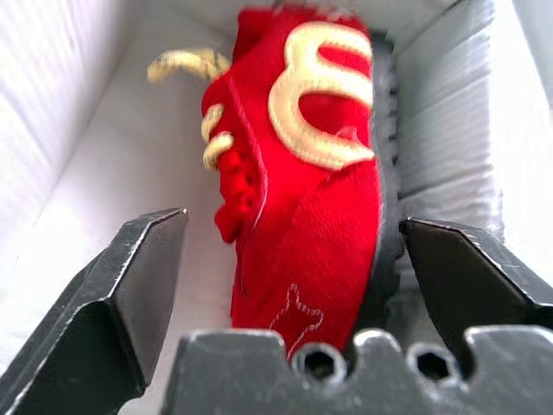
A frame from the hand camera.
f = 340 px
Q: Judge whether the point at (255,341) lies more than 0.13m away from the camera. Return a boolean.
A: False
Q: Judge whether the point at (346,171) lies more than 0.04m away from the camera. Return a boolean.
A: True
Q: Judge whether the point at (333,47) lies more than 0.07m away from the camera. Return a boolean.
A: True
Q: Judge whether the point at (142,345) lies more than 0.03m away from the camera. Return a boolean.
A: True
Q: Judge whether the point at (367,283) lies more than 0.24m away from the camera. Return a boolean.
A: False
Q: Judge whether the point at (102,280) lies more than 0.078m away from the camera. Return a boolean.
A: False
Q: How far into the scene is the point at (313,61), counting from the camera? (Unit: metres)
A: Its depth is about 0.123m.
